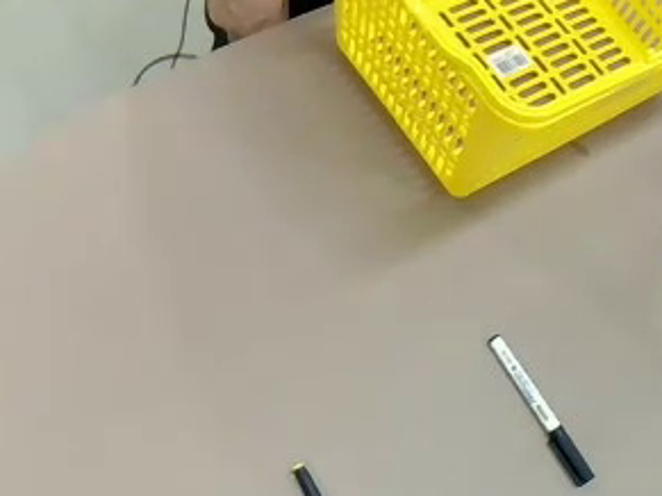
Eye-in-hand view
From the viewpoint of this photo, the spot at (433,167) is 0.676 metres away.
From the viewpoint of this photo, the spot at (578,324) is 0.656 metres away.
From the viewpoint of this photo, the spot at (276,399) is 0.600 metres away.
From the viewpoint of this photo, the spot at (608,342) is 0.653 metres away.
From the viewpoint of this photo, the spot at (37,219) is 0.636 metres away.
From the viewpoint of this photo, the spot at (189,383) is 0.598 metres away.
